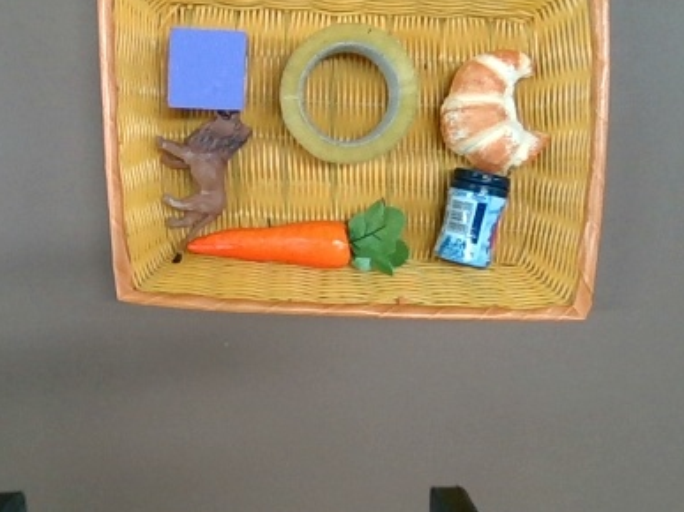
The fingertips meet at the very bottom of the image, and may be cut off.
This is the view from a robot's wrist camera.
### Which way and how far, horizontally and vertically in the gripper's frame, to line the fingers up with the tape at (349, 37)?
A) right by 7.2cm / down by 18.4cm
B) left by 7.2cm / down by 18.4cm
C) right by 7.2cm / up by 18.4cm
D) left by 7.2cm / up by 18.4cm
C

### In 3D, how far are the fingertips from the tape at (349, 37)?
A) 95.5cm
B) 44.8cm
B

